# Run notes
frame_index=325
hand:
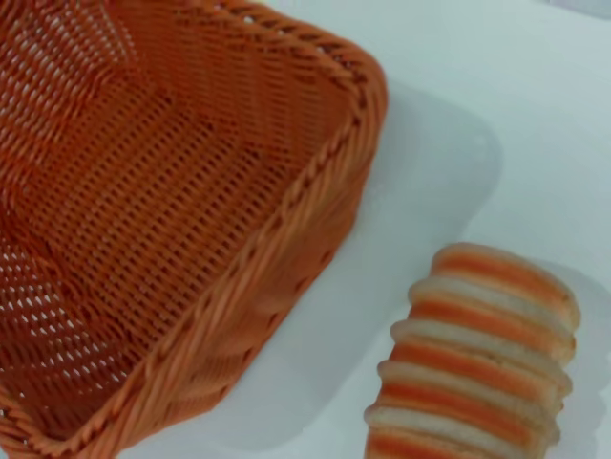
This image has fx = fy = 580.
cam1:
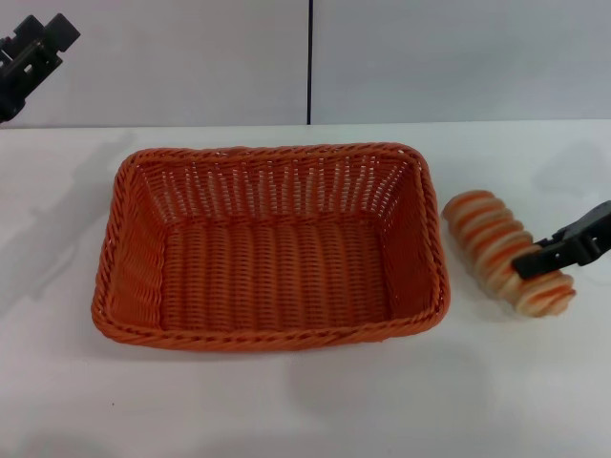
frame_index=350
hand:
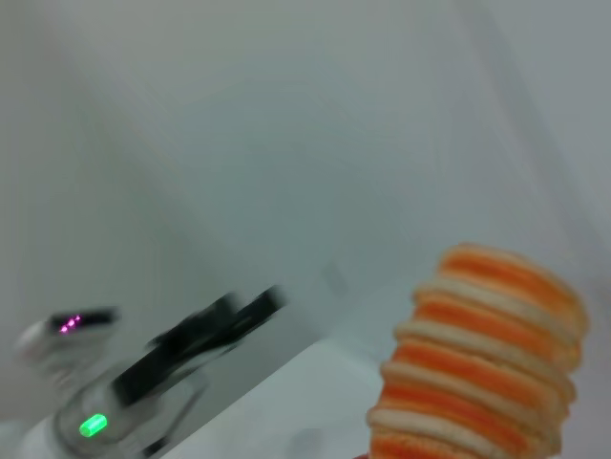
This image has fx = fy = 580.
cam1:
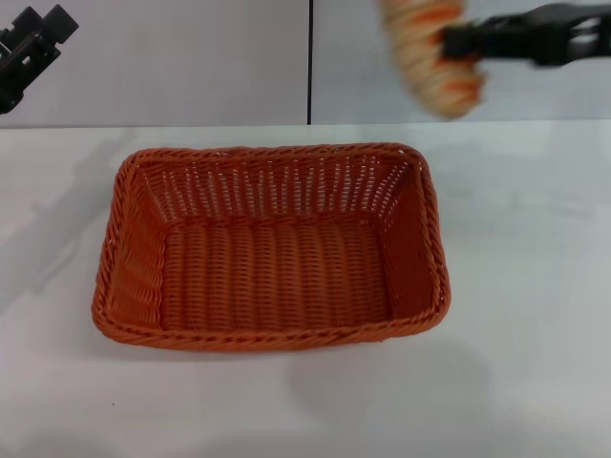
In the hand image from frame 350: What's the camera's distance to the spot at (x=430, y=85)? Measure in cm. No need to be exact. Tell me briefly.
Somewhere near 42 centimeters.
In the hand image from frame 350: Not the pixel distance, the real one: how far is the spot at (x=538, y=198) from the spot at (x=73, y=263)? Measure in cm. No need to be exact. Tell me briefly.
Around 79 centimeters, point to point.
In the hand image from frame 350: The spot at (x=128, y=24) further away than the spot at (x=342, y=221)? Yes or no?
yes
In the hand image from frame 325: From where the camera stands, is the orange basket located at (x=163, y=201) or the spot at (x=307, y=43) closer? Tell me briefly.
Closer: the spot at (x=307, y=43)
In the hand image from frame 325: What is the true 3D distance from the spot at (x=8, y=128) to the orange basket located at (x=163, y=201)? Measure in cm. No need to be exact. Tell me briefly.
I'd say 12 centimeters.
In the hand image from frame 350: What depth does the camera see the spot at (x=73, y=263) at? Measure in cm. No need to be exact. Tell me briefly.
It's about 96 centimeters away.
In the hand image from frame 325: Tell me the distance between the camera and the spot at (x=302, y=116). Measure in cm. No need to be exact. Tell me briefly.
About 28 centimeters from the camera.
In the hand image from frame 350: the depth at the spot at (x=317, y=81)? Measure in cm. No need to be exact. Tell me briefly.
52 centimeters or so.
